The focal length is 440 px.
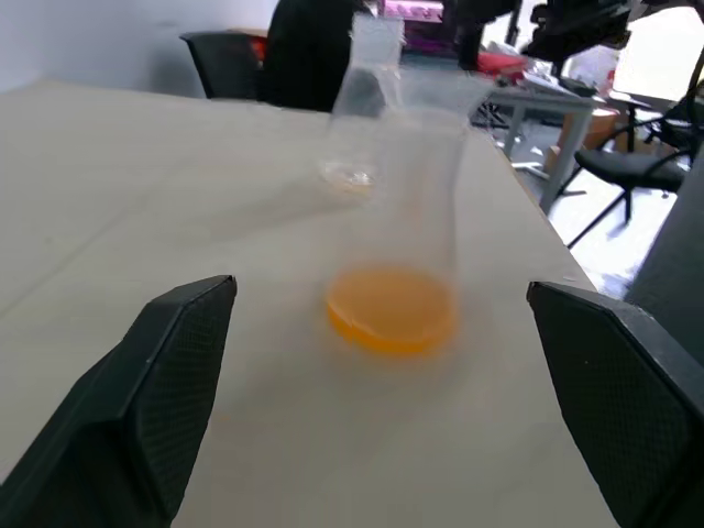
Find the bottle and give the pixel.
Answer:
(363, 109)

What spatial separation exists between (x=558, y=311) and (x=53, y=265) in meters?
0.32

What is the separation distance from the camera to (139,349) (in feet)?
0.21

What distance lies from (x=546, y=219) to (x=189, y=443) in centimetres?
44.5

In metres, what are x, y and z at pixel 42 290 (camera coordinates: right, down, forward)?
(-0.192, 0.017, 0.264)

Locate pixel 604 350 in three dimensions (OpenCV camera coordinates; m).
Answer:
(0.042, 0.015, 0.072)

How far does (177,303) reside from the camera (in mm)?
75

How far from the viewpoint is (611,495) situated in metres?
0.07

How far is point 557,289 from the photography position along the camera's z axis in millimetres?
89

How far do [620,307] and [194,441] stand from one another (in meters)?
0.08

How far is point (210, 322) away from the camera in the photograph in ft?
0.27

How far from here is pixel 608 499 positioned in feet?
0.23

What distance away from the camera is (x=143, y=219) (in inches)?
14.36

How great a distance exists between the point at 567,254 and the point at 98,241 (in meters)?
0.39

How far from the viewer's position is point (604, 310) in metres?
0.07
